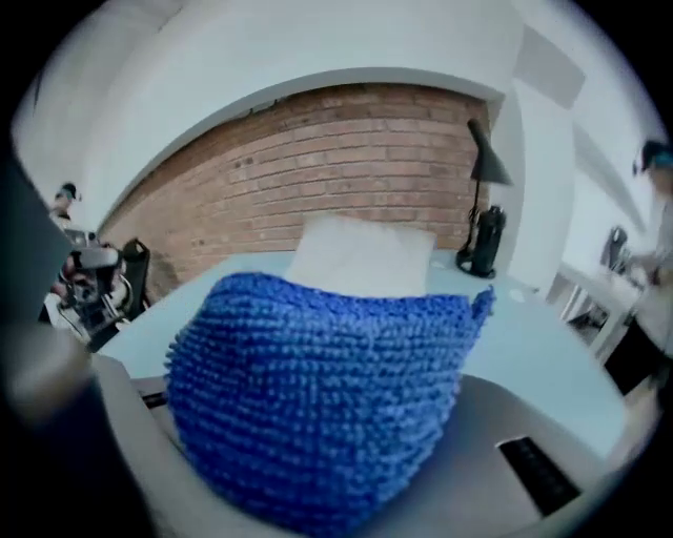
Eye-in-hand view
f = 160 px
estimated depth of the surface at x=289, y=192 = 63.0 centimeters
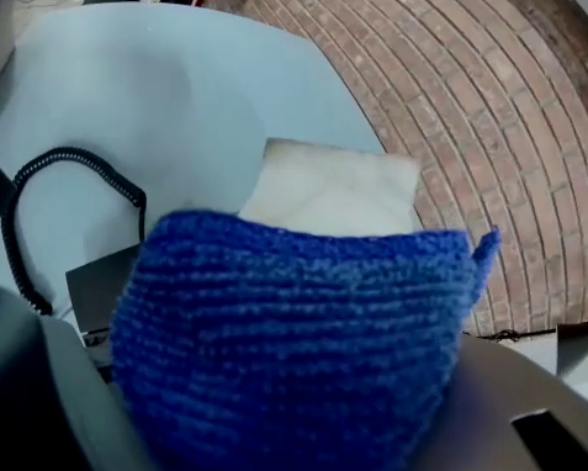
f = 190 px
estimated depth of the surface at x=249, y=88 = 26.7 centimeters
